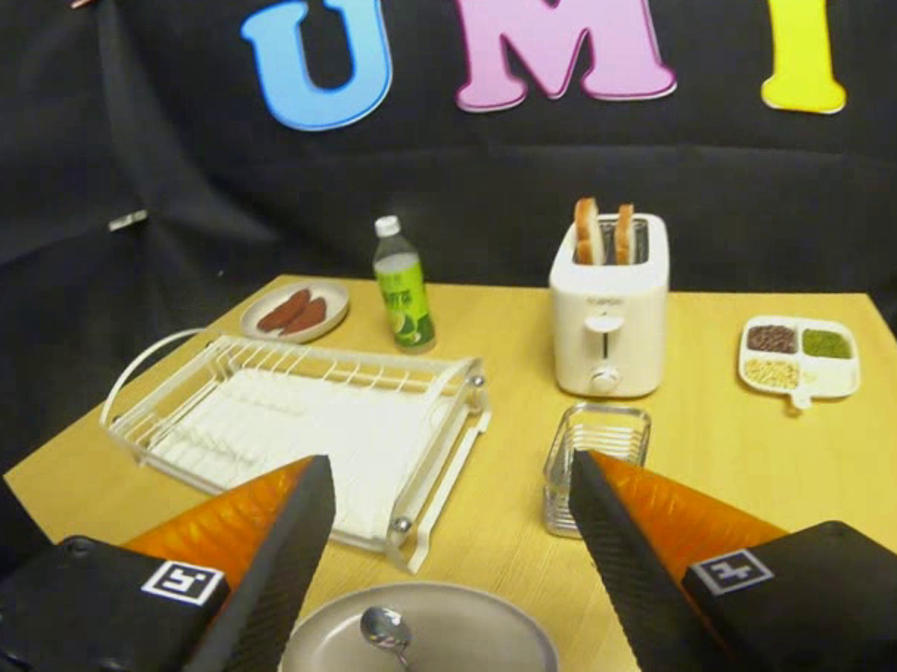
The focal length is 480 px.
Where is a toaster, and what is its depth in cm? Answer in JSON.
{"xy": [608, 296], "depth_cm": 44.9}
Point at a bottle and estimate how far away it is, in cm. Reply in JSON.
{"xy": [399, 263], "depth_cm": 60.7}
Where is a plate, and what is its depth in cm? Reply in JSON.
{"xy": [332, 292], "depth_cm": 83.6}
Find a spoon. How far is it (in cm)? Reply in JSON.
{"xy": [385, 628], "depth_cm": 24.8}
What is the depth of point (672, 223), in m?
0.742
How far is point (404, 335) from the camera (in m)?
0.654
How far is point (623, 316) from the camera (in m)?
0.451
